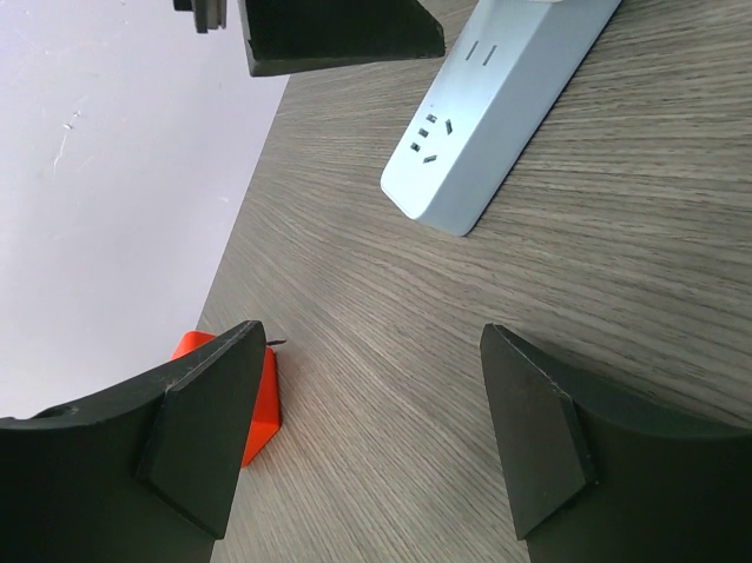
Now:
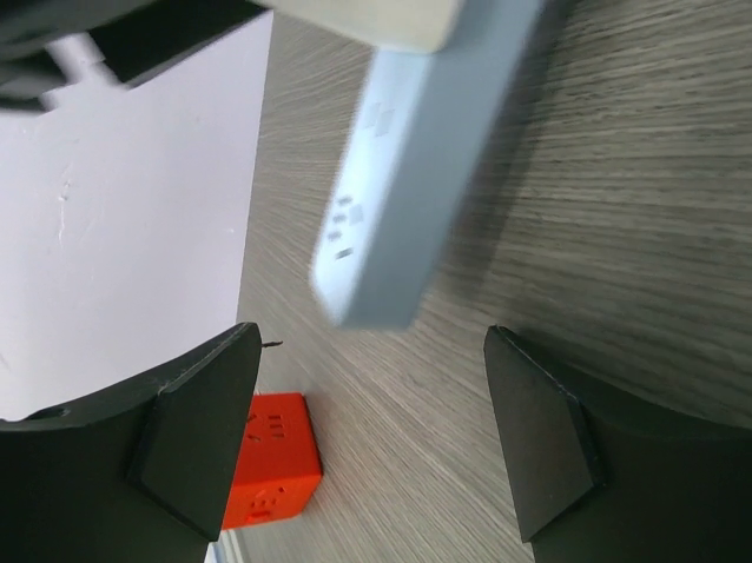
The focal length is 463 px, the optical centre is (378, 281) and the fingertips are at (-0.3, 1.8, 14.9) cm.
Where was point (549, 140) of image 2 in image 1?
[568, 123]
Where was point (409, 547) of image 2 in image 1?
[362, 485]
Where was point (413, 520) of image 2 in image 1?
[372, 459]
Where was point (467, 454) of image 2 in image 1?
[440, 393]
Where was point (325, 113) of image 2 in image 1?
[353, 95]
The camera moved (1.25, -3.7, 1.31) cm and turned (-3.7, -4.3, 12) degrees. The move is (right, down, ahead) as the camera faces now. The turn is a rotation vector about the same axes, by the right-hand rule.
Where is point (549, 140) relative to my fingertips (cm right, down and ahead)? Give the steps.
Match in image 1: (568, 123)
Lens distortion: small
Without the rotation = (568, 123) rotated by (3.7, 4.3, -12) degrees = (573, 41)
Parallax in y = 41 - 140 = -99 px
Pixels from centre = 41 - 281 = -240 px
Depth = (focal length * move down - pixels from centre * move ahead) / parallax = (463 * (-3.7) - (-240) * 1.31) / (-99) = (-1713.1 - (-314.4)) / (-99) = -1398.7 / (-99) = 14.1 cm
Right of the camera = (x - centre x) * depth / focal length = (549 - 378) * 14.1 / 463 = 5.2 cm
Down from the camera = (y - centre y) * depth / focal length = (140 - 281) * 14.1 / 463 = -4.3 cm
Offset = (right, down, depth) - fingertips = (5.2, -4.3, 14.1) - (-0.3, 1.8, 14.9) = (5.5, -6.1, -0.8) cm
Between the fingers? no
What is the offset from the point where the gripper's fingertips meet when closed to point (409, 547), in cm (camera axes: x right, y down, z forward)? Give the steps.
Match in image 1: (362, 485)
Lens distortion: small
Without the rotation = (362, 485) rotated by (3.7, 4.3, -12) degrees = (435, 446)
Parallax in y = 446 - 547 = -101 px
Pixels from centre = 446 - 281 = 165 px
Depth = (focal length * move down - pixels from centre * move ahead) / parallax = (463 * (-3.7) - 165 * 1.31) / (-101) = (-1713.1 - 216.15) / (-101) = -1929.25 / (-101) = 19.1 cm
Right of the camera = (x - centre x) * depth / focal length = (409 - 378) * 19.1 / 463 = 1.3 cm
Down from the camera = (y - centre y) * depth / focal length = (547 - 281) * 19.1 / 463 = 11.0 cm
Offset = (right, down, depth) - fingertips = (1.3, 11.0, 19.1) - (-0.3, 1.8, 14.9) = (1.6, 9.2, 4.2) cm
Between the fingers? no
